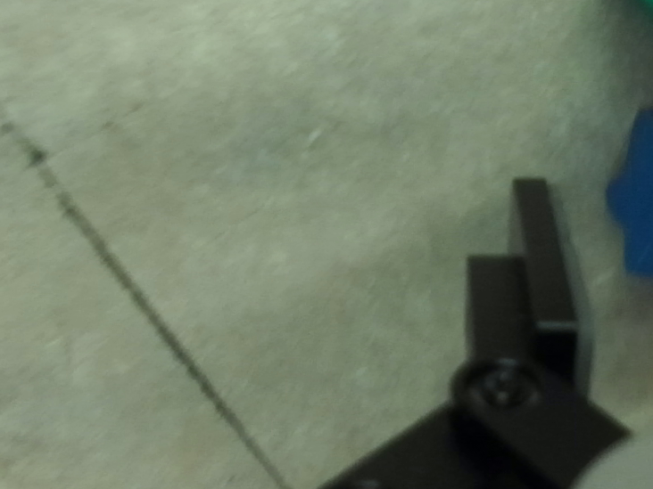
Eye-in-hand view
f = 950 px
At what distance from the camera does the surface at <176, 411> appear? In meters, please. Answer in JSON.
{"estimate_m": 0.275}
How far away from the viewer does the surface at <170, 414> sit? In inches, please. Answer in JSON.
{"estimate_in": 10.8}
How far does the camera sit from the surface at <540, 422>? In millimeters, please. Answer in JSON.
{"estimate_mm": 100}
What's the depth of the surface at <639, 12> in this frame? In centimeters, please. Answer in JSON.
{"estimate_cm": 21.8}
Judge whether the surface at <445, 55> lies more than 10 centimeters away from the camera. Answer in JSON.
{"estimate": true}
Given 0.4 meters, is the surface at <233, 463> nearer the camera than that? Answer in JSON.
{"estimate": true}
